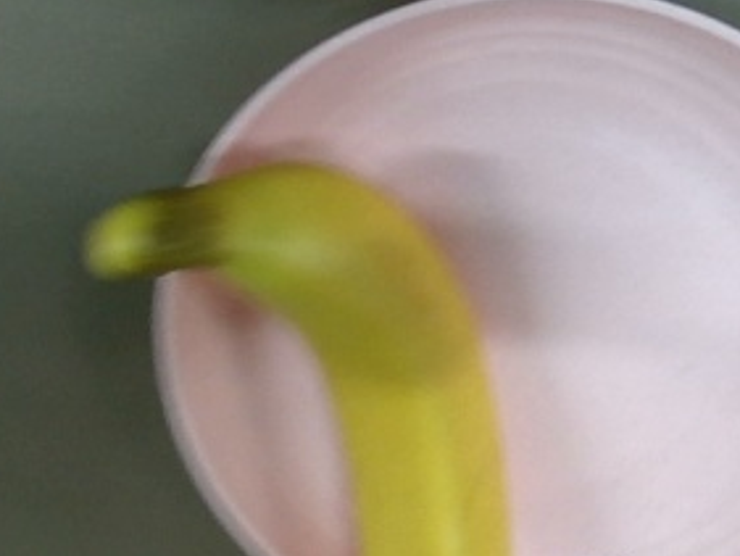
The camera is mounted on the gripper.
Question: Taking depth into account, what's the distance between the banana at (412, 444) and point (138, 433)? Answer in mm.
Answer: 107 mm.

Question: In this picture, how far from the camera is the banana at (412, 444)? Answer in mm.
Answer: 264 mm.

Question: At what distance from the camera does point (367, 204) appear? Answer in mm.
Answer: 253 mm.

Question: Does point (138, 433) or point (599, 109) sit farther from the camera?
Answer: Point (138, 433).

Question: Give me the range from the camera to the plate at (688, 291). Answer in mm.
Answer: 279 mm.

